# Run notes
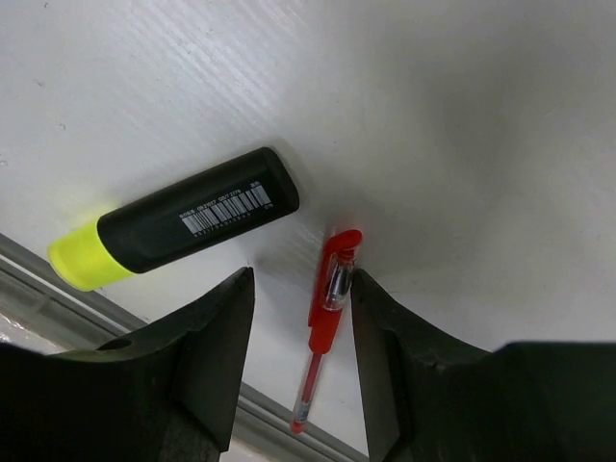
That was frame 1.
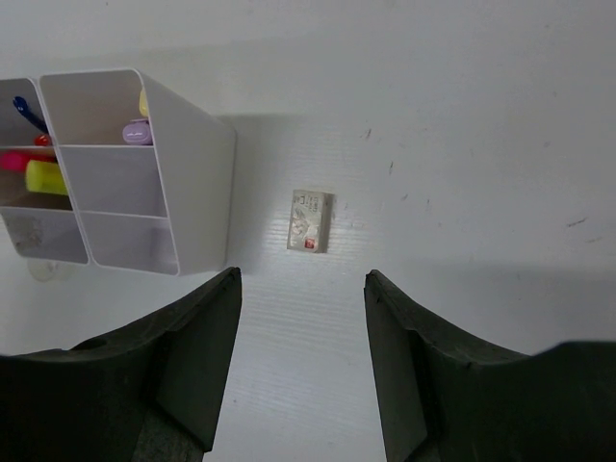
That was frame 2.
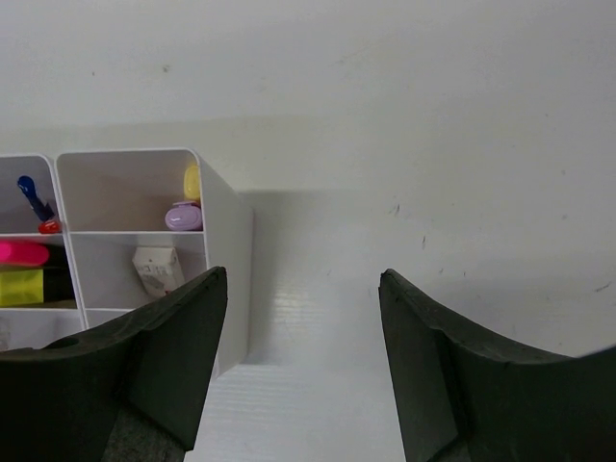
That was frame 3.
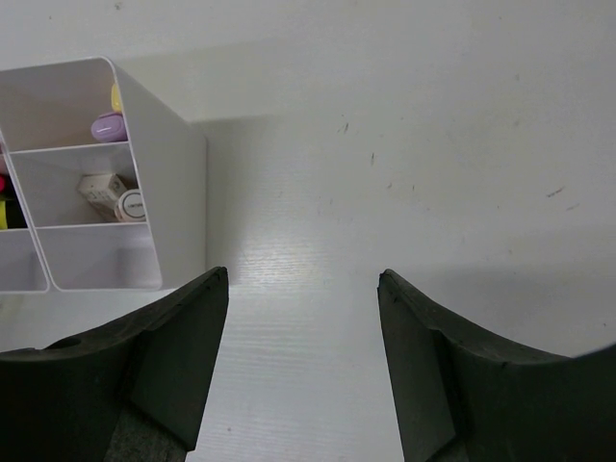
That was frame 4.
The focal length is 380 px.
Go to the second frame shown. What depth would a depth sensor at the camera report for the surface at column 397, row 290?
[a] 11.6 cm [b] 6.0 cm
[a] 11.6 cm
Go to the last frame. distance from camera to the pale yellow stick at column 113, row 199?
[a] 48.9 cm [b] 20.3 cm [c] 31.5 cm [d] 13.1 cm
[c] 31.5 cm
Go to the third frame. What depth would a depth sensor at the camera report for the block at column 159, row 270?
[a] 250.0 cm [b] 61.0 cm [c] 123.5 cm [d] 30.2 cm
[d] 30.2 cm
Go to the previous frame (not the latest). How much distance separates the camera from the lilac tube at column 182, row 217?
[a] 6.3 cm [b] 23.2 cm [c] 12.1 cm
[b] 23.2 cm
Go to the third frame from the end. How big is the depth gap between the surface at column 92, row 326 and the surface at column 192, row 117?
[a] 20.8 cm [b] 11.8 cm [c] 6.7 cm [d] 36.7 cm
[b] 11.8 cm
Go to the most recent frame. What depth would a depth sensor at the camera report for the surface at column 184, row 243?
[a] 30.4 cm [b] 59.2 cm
[a] 30.4 cm
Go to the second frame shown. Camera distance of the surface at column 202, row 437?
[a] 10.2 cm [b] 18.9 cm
[a] 10.2 cm
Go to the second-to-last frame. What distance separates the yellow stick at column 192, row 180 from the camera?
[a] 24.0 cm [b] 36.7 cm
[a] 24.0 cm
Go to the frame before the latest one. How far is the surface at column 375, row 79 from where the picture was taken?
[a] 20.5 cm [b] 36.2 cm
[b] 36.2 cm
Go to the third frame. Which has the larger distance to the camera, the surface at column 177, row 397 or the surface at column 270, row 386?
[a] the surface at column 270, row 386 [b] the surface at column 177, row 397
[a] the surface at column 270, row 386
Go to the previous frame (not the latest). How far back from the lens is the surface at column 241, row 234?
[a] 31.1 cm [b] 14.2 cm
[a] 31.1 cm
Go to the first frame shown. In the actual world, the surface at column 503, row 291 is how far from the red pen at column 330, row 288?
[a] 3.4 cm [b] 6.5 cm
[b] 6.5 cm
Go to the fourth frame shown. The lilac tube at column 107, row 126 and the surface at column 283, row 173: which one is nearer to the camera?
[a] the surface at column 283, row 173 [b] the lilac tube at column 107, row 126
[b] the lilac tube at column 107, row 126
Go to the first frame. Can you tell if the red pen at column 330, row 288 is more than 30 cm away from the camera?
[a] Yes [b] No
[b] No
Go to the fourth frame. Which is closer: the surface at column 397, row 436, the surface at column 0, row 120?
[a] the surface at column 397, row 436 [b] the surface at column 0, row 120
[b] the surface at column 0, row 120
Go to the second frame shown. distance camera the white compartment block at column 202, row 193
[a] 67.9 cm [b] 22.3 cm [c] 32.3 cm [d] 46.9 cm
[c] 32.3 cm
